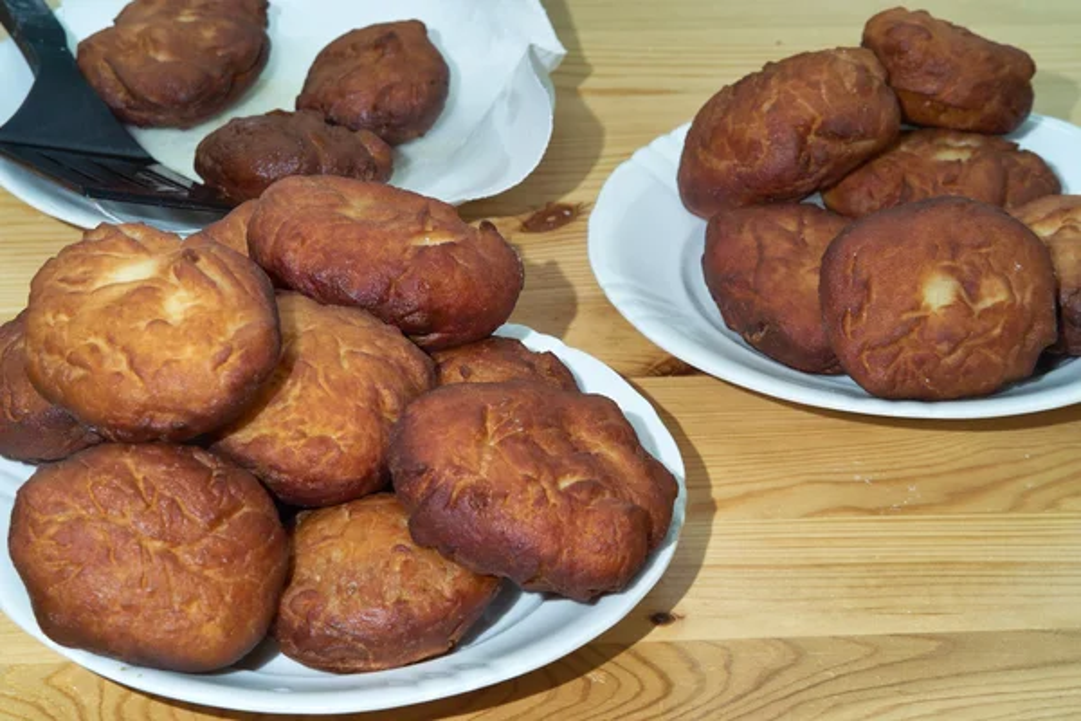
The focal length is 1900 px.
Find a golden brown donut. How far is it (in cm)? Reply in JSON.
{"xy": [532, 485], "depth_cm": 65.3}
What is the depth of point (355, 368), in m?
0.688
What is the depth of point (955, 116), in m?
0.899
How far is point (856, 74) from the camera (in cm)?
86.1
